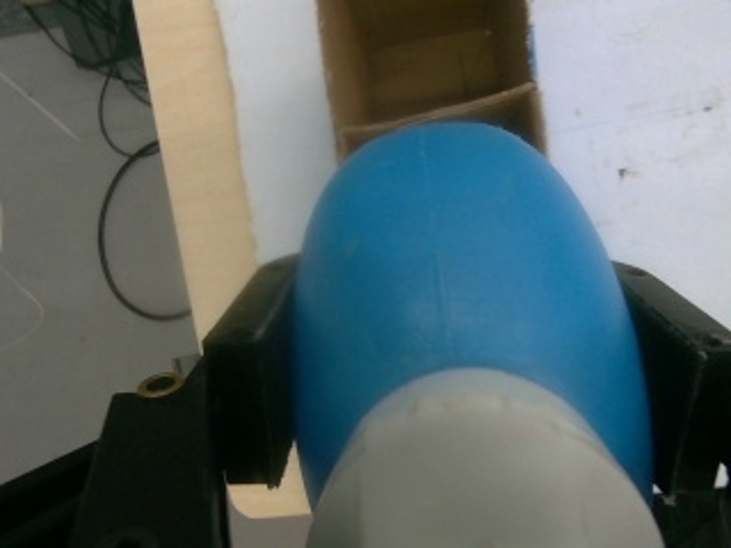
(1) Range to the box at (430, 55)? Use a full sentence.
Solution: The box at (430, 55) sits 0.38 m from the camera.
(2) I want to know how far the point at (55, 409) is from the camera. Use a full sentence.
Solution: The picture puts the point at (55, 409) at a depth of 1.25 m.
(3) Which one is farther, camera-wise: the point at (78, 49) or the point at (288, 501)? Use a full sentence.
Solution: Of the point at (78, 49) and the point at (288, 501), the one with the larger depth is the point at (78, 49).
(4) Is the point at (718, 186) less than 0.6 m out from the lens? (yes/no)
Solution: yes
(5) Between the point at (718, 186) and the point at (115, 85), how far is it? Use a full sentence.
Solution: The distance of the point at (115, 85) from the point at (718, 186) is about 1.20 m.
